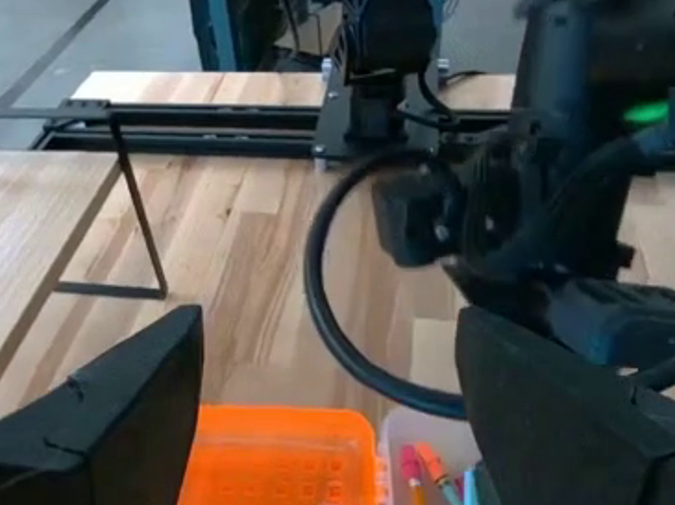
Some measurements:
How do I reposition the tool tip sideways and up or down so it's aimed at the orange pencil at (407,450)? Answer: The planar move that aligns the end effector with the orange pencil at (407,450) is 66 mm to the right and 204 mm down.
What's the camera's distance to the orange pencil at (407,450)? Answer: Looking through the camera, the orange pencil at (407,450) is about 379 mm away.
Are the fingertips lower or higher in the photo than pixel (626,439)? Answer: The fingertips are higher in the photo.
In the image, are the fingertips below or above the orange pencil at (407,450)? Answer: In the image, the fingertips are above the orange pencil at (407,450).
